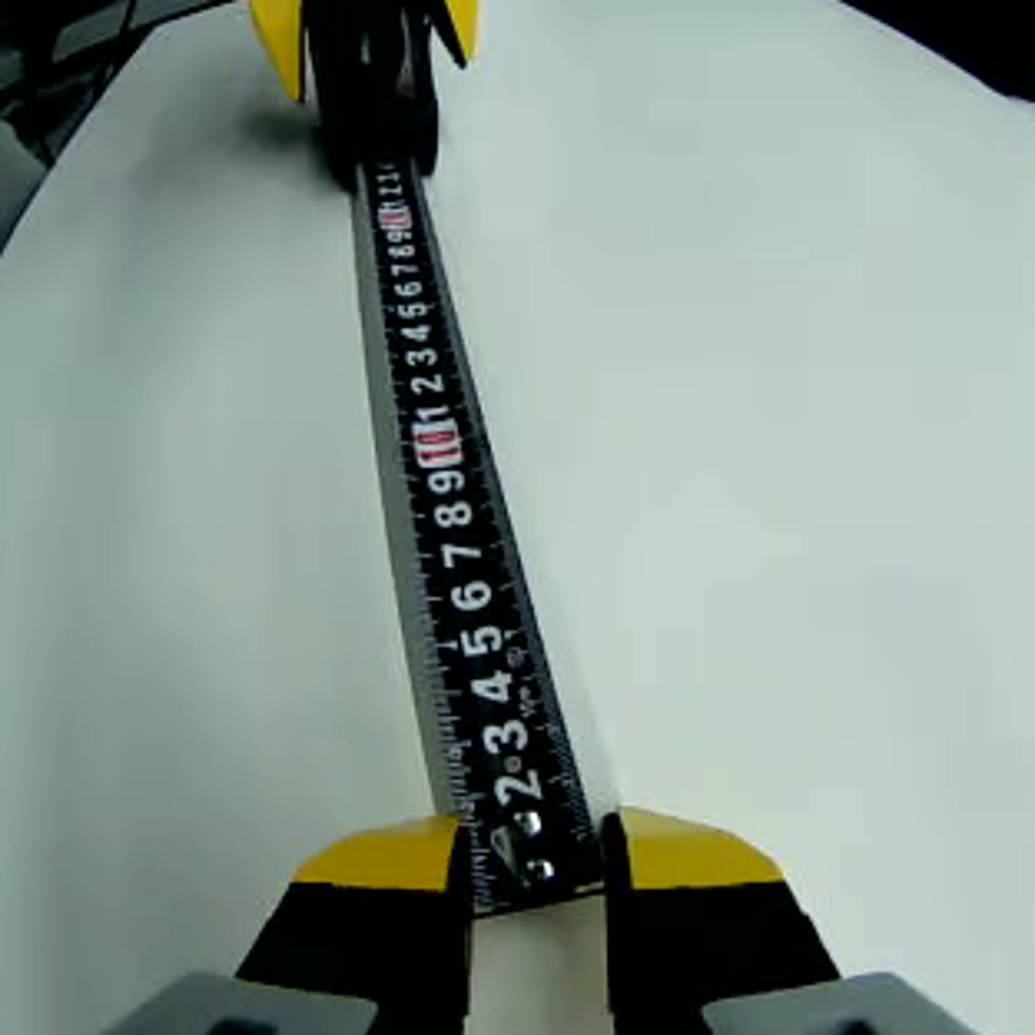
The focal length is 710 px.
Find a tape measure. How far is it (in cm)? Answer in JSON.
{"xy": [485, 701], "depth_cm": 13.3}
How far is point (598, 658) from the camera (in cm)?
14.6
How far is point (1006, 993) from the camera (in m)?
0.094
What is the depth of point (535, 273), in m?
0.216
